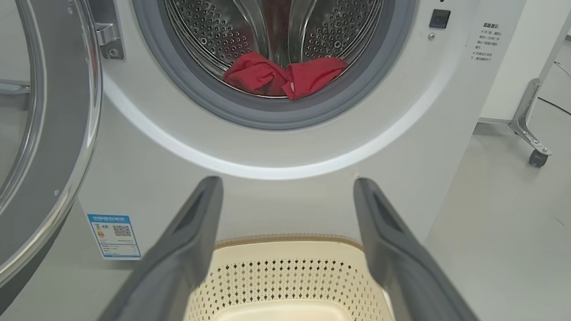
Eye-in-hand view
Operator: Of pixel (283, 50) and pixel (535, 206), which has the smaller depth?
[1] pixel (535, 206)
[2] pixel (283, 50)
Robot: 2
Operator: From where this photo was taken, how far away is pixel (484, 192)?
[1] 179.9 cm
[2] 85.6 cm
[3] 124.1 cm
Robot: 2
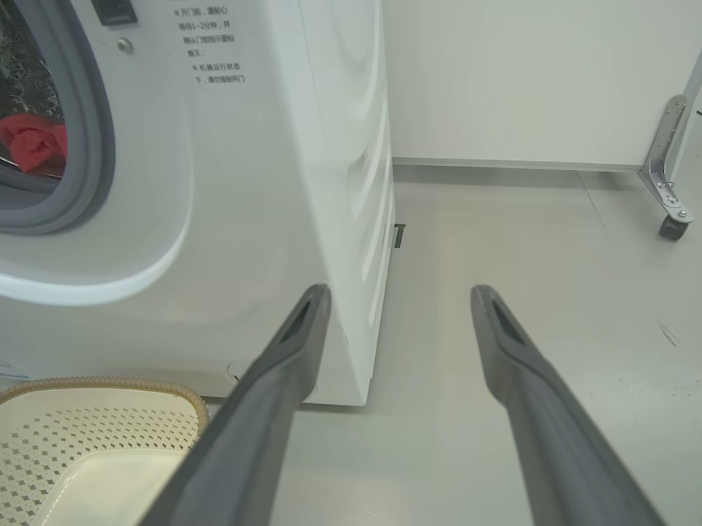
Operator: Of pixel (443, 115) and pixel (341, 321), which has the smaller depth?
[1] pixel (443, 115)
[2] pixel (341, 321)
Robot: 2
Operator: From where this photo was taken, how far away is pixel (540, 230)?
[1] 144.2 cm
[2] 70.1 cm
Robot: 2
